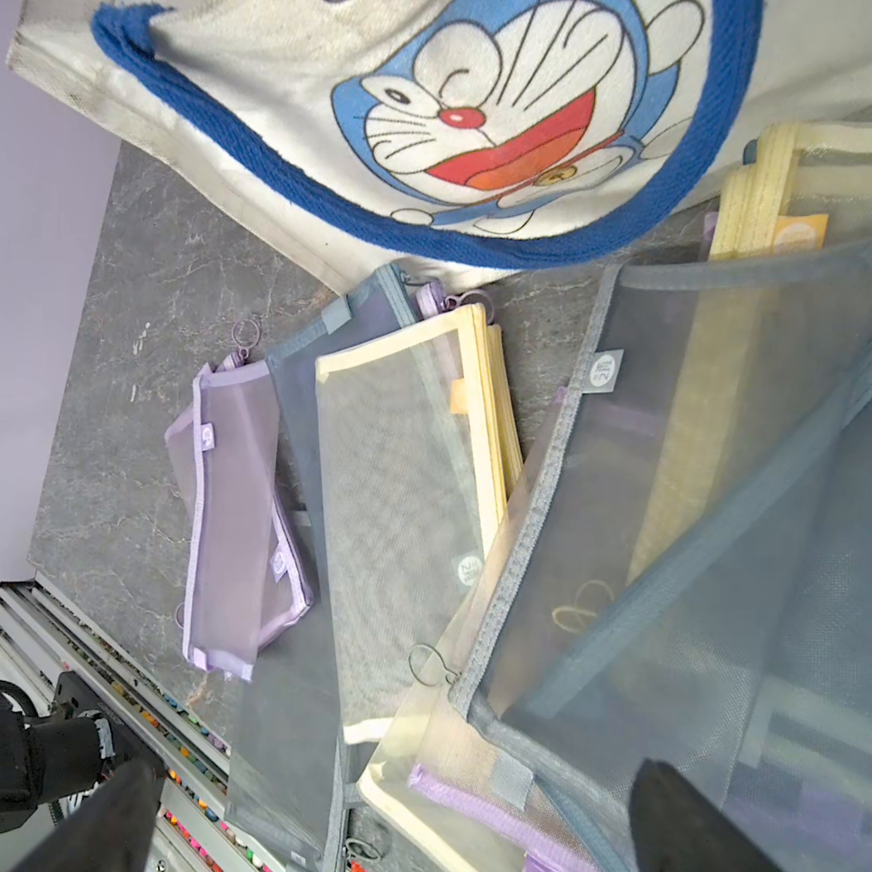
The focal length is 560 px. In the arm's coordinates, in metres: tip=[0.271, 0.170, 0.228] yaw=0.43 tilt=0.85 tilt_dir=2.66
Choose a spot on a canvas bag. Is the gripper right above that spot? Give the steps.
Canvas bag: at (245, 88)
Spot straight below the gripper: (630, 676)
Error right in the image ≈ -0.078 m
Error up in the image ≈ 0.191 m
Image right, in the arm's axes = (cos(yaw), sin(yaw)) = (cos(0.43), sin(0.43)) = (0.909, 0.417)
Image up, in the arm's axes = (-sin(yaw), cos(yaw)) = (-0.417, 0.909)
Move = error right × image right + error up × image up = -0.078 × (0.909, 0.417) + 0.191 × (-0.417, 0.909) = (-0.151, 0.141) m
Target = tip + move = (0.271, 0.170) + (-0.151, 0.141) = (0.120, 0.311) m
Distance to move = √((-0.151)² + 0.141²) = 0.207 m
Lined up (within 0.02 m)? 0.207 ≥ 0.02, so no
